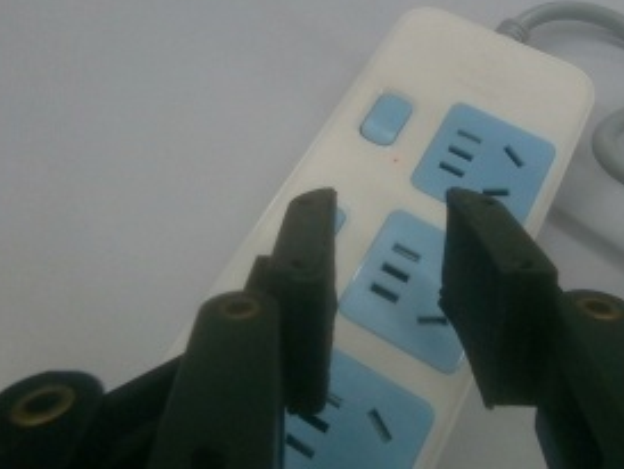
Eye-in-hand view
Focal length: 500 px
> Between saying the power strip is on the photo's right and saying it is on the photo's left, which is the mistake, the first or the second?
The second.
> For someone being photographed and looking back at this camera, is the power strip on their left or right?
Left.
